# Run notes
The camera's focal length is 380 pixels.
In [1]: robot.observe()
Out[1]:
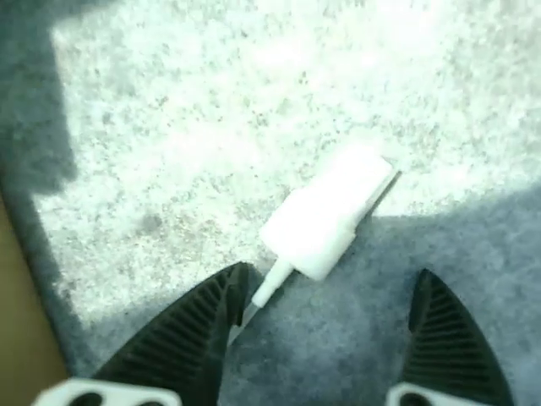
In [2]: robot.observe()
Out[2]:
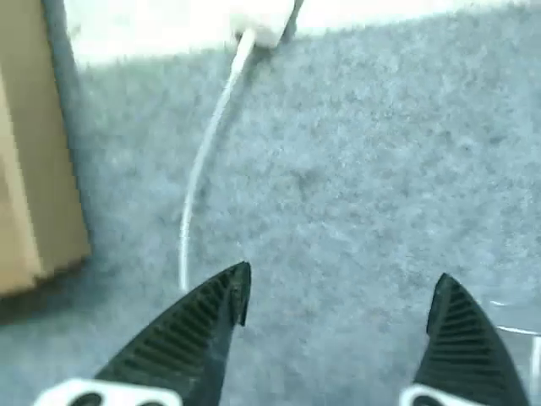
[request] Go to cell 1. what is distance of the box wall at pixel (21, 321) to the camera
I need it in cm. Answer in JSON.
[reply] {"value_cm": 11.8}
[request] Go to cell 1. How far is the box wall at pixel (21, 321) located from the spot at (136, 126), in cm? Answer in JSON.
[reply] {"value_cm": 7.0}
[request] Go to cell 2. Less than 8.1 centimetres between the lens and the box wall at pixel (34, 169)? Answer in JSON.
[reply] {"value": false}
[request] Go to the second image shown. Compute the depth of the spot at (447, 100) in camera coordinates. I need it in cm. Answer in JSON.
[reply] {"value_cm": 16.8}
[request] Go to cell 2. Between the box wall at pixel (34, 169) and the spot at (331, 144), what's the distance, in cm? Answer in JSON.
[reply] {"value_cm": 11.6}
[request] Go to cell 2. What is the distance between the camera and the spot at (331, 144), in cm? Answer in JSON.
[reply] {"value_cm": 16.8}
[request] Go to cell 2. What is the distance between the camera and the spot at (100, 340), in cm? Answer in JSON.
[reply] {"value_cm": 17.2}
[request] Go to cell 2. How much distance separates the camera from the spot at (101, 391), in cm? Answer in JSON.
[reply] {"value_cm": 7.1}
